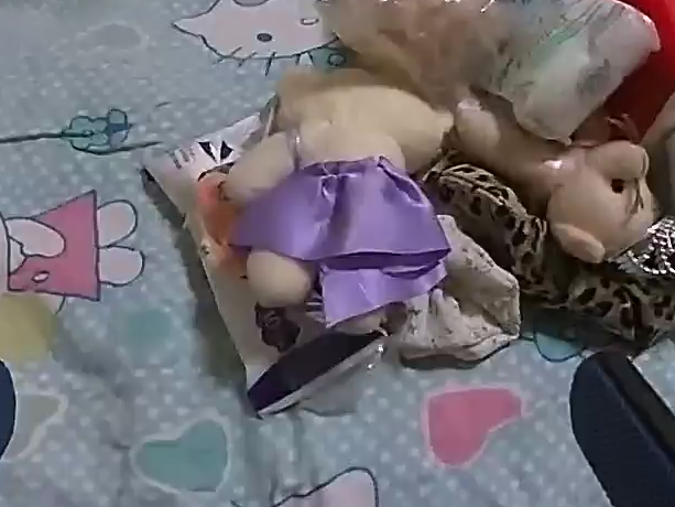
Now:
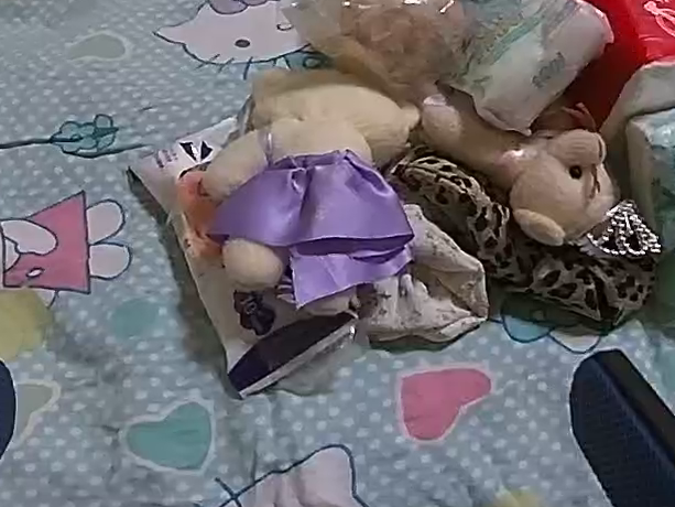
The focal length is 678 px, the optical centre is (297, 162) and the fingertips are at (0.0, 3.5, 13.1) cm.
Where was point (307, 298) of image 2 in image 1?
[338, 317]
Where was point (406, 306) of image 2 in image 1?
[437, 324]
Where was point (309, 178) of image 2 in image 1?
[341, 187]
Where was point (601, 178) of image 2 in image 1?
[643, 192]
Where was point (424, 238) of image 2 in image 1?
[459, 252]
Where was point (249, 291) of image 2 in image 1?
[273, 306]
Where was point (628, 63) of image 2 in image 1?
[673, 73]
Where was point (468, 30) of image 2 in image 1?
[507, 32]
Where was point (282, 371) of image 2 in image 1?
[304, 391]
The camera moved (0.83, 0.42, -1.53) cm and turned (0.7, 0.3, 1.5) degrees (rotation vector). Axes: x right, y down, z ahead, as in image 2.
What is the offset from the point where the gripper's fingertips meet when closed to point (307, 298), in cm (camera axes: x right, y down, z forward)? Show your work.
In image 1: (338, 317)
Lens distortion: small
Without the rotation = (338, 317) rotated by (-0.7, -0.3, -1.5) degrees = (339, 325)
Parallax in x = 339 − 307 = 32 px
Pixels from centre = 339 − 297 = 42 px
Depth = (focal length × move right − pixels from centre × move ahead) / parallax = (678 × 0.83 − 42 × (-1.53)) / 32 = (562.74 − (-64.26)) / 32 = 627 / 32 = 19.6 cm
Right of the camera = (x − centre x) × depth / focal length = (307 − 297) × 19.6 / 678 = 0.3 cm
Down from the camera = (y − centre y) × depth / focal length = (298 − 162) × 19.6 / 678 = 3.9 cm
Offset = (right, down, depth) − fingertips = (0.3, 3.9, 19.6) − (0.0, 3.5, 13.1) = (0.3, 0.4, 6.5) cm
Between the fingers? no
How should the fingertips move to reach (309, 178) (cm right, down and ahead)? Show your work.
In image 1: (341, 187)
Lens distortion: small
Without the rotation = (341, 187) rotated by (-0.7, -0.3, -1.5) degrees = (338, 194)
Parallax in x = 338 − 309 = 29 px
Pixels from centre = 338 − 297 = 41 px
Depth = (focal length × move right − pixels from centre × move ahead) / parallax = (678 × 0.83 − 41 × (-1.53)) / 29 = (562.74 − (-62.73)) / 29 = 625.47 / 29 = 21.6 cm
Right of the camera = (x − centre x) × depth / focal length = (309 − 297) × 21.6 / 678 = 0.4 cm
Down from the camera = (y − centre y) × depth / focal length = (178 − 162) × 21.6 / 678 = 0.5 cm
Offset = (right, down, depth) − fingertips = (0.4, 0.5, 21.6) − (0.0, 3.5, 13.1) = (0.4, -3.0, 8.5) cm
Between the fingers? no
